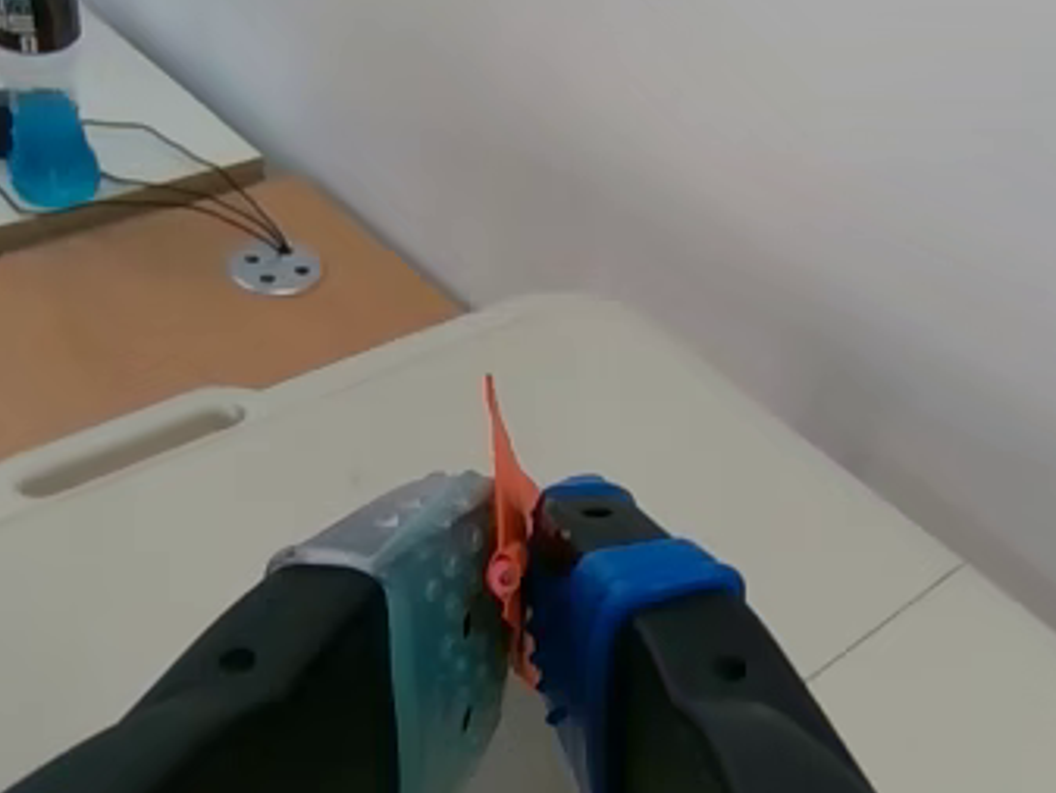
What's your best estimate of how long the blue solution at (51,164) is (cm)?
9.0 centimetres
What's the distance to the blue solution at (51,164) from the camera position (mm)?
978 millimetres
